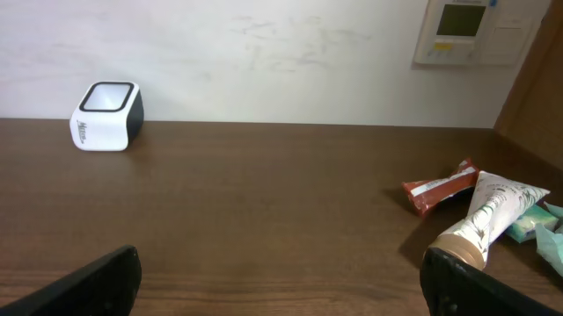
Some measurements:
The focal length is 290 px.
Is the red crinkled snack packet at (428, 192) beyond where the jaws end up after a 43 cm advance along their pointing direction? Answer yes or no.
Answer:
no
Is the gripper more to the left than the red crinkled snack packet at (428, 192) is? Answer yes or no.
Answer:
yes
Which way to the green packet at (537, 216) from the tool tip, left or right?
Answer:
The answer is right.
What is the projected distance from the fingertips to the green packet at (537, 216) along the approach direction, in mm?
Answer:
210 mm along the approach axis.
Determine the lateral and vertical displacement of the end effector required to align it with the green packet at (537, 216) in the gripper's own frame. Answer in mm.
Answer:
The sideways and vertical offset from the gripper's axis to the green packet at (537, 216) is 308 mm right and 135 mm down.
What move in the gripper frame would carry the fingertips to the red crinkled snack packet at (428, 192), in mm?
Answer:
Move 197 mm right, 128 mm down and 252 mm forward.
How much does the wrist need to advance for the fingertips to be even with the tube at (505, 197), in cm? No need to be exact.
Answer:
21 cm from the fingertips.
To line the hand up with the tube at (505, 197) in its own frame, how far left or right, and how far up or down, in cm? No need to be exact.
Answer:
To center the tube at (505, 197) on the tool axis, the gripper moves 26 cm right and 11 cm down.
